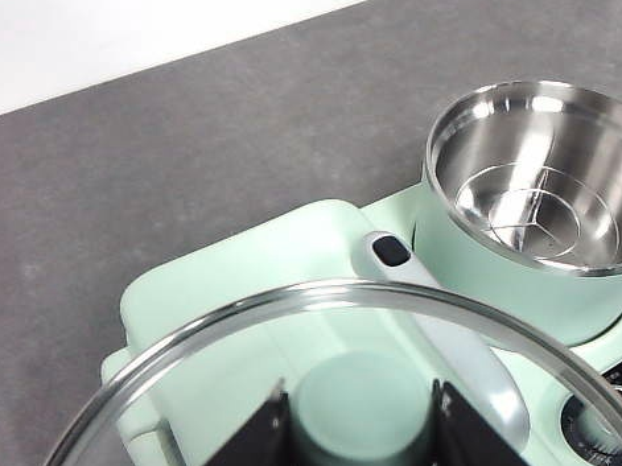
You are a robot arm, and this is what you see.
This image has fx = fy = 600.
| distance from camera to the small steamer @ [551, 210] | 41 cm. |
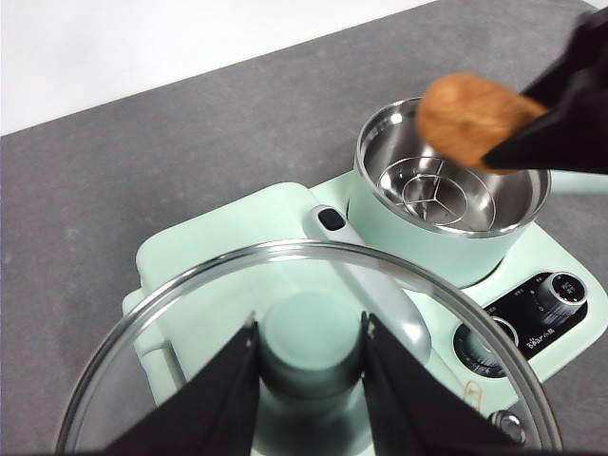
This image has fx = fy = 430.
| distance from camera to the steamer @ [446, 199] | 42 cm. |
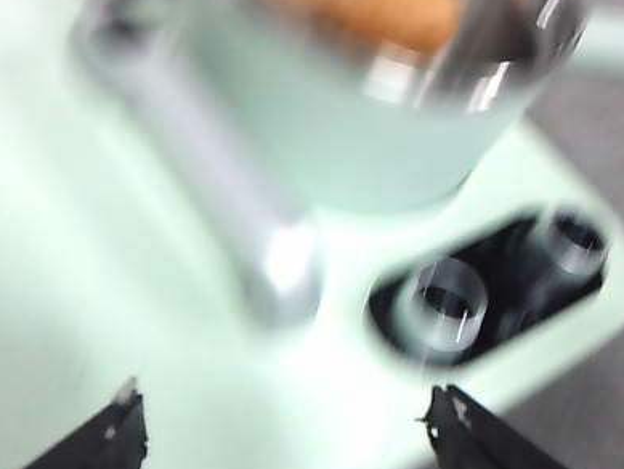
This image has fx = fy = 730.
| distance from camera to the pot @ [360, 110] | 26 cm. |
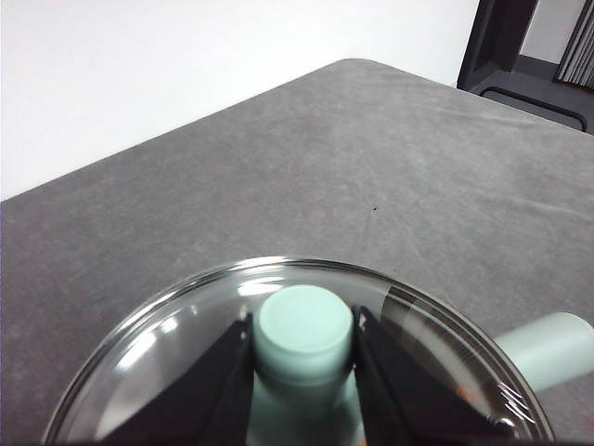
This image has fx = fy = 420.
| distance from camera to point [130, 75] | 48 cm. |
